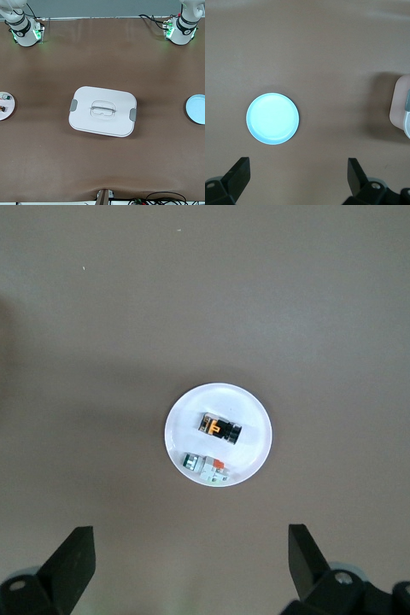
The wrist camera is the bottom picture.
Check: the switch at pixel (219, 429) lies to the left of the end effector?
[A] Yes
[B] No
B
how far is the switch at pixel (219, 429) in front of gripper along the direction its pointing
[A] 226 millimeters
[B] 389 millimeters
B
